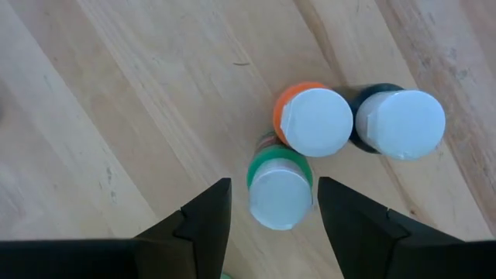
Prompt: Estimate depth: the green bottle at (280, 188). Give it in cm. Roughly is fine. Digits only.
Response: 10

